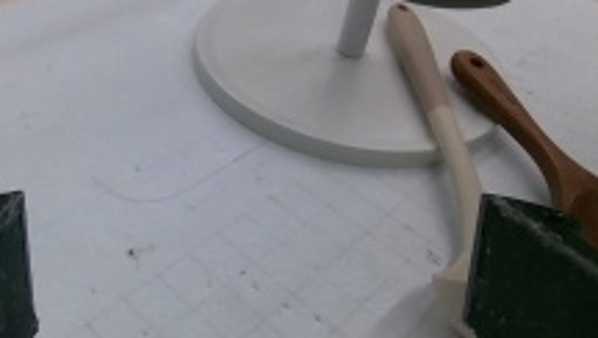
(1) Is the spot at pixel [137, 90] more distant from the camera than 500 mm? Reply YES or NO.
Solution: NO
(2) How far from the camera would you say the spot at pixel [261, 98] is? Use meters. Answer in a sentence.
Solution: The z-distance from the camera to the spot at pixel [261, 98] is 0.361 m.
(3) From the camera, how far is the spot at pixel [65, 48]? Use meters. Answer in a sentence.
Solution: Seen from the camera, the spot at pixel [65, 48] lies at a depth of 0.386 m.
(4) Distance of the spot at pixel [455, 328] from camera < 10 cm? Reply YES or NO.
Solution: NO
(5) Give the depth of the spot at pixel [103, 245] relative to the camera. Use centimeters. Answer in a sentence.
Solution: The camera sees the spot at pixel [103, 245] at a depth of 27.1 cm.
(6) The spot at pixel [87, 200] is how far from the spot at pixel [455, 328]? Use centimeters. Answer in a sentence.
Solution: Measured point to point, the spot at pixel [455, 328] and the spot at pixel [87, 200] are 18.2 cm apart.
